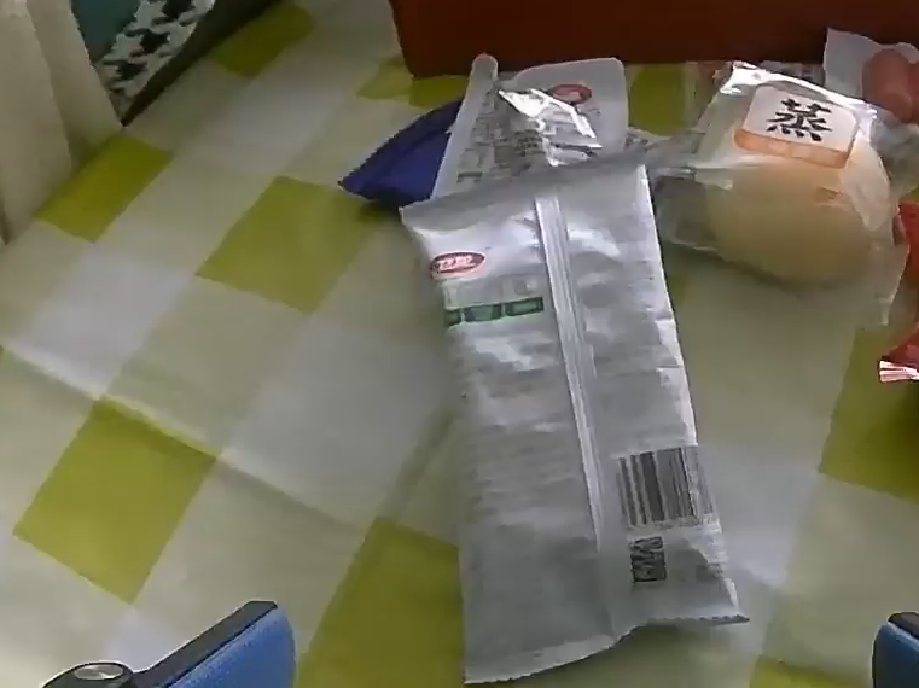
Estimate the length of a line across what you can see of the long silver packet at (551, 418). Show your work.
Real size ≈ 5.9 cm
Edges: (463, 437), (690, 389)
Size in pixels = √((690 − 463)² + (437 − 389)²) = 232 px
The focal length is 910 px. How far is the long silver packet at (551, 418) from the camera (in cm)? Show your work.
Distance = focal length × real size ÷ size in pixels = 910 × 5.9 ÷ 232 = 23.1 cm
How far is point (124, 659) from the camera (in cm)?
21.9
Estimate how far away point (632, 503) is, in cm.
22.0
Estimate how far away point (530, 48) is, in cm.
34.3
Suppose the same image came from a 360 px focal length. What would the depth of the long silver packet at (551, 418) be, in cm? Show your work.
Distance = focal length × real size ÷ size in pixels = 360 × 5.9 ÷ 232 = 9.2 cm
